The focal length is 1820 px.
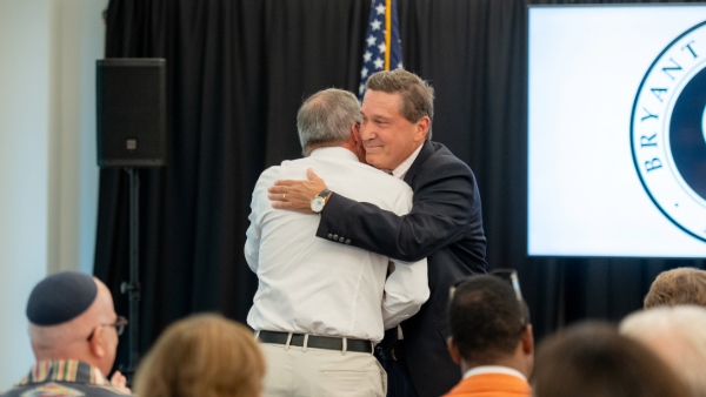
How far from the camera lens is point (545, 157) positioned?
994cm

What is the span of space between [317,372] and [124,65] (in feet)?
15.0

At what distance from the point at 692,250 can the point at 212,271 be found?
10.1 ft

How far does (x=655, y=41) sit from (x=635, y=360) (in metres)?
7.61

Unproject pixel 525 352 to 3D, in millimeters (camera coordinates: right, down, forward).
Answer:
(372, 334, 3918)

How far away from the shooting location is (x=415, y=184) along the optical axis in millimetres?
5988

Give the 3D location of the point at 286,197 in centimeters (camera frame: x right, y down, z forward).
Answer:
(-21, 0, 573)

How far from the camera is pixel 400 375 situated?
6157mm

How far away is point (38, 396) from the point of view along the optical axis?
3752 mm

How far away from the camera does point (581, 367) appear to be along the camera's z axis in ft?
7.74

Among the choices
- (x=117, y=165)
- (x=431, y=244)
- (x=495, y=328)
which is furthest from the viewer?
(x=117, y=165)

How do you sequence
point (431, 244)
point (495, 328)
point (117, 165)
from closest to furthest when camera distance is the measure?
1. point (495, 328)
2. point (431, 244)
3. point (117, 165)

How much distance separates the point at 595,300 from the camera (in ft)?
35.0

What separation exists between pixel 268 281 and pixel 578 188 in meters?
4.44

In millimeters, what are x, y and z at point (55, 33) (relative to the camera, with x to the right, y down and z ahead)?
(-1683, -936, 10282)

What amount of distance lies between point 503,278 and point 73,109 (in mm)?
6867

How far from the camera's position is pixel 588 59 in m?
9.89

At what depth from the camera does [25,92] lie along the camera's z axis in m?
10.0

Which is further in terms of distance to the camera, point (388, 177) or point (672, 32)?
point (672, 32)

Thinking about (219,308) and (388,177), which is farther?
(219,308)

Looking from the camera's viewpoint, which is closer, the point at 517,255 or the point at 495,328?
the point at 495,328

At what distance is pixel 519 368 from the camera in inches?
151

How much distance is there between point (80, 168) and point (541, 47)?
299 cm
